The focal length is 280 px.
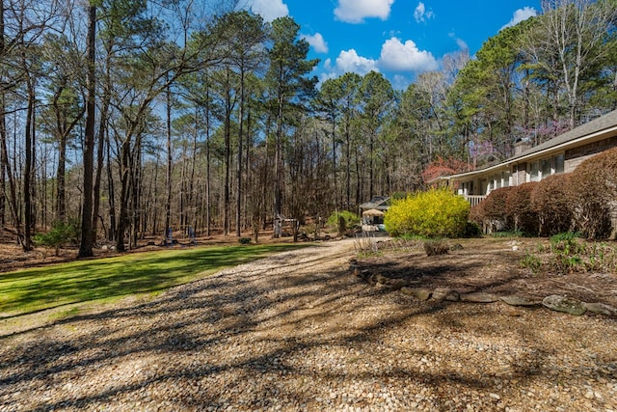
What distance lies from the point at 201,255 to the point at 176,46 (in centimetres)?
748

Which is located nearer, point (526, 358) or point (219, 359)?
point (526, 358)

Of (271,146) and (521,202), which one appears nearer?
(521,202)

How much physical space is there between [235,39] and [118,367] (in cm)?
996

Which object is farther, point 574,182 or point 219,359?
point 574,182

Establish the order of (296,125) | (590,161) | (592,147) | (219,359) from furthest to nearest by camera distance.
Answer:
(296,125) > (592,147) > (590,161) > (219,359)

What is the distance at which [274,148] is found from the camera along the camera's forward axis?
2591 centimetres

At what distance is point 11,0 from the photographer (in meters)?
4.74

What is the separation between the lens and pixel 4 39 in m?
4.88

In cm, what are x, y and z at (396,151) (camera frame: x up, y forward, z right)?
(548, 2828, 895)

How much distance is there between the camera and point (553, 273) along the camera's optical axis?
13.4 ft

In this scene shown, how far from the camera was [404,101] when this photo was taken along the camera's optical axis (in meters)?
26.3

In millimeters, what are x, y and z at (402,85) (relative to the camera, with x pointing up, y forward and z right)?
(11925, 27594, 9301)

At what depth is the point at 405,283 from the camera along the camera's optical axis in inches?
164

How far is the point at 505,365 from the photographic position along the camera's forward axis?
2.26m

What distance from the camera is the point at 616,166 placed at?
19.4 ft

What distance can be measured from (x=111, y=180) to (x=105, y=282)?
52.0 feet

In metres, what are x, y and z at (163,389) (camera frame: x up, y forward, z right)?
(-1.57, 2.38, -1.24)

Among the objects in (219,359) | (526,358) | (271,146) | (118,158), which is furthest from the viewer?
(271,146)

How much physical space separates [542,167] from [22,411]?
15653 millimetres

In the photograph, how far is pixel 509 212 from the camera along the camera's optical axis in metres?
9.21

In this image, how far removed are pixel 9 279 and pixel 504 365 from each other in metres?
9.60

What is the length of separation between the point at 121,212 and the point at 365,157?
25889mm
